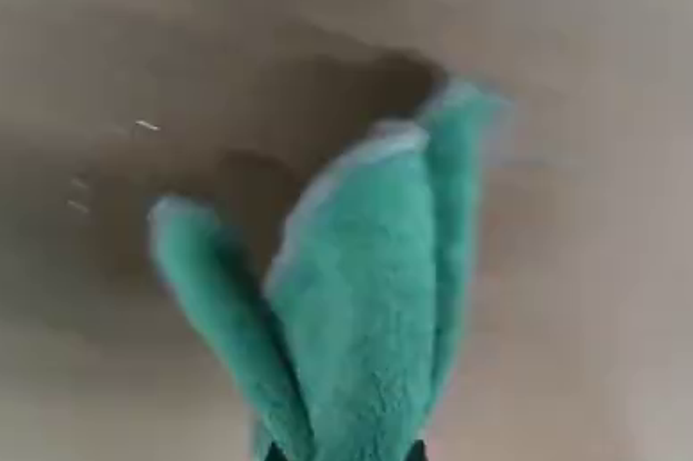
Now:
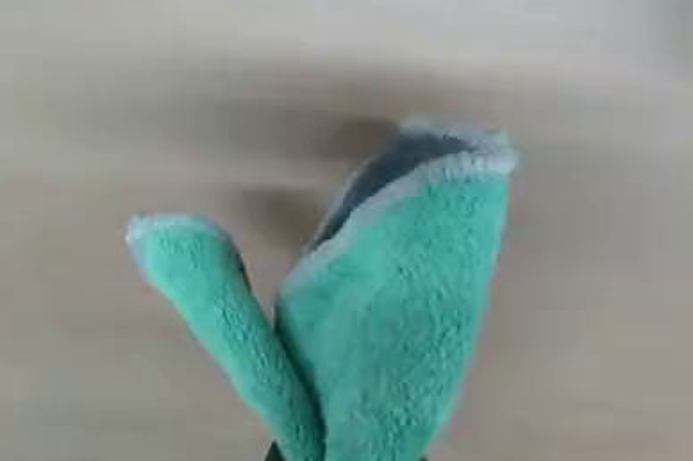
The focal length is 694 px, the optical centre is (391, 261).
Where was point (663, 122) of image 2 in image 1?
out of view
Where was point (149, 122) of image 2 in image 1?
out of view
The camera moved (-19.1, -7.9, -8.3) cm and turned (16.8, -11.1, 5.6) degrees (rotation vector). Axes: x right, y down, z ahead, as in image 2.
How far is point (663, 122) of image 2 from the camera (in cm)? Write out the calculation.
Match in image 1: out of view, so can't triangulate
Estimated depth: about 26.4 cm
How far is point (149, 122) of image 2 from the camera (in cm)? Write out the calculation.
Match in image 1: out of view, so can't triangulate
Estimated depth: about 26.7 cm
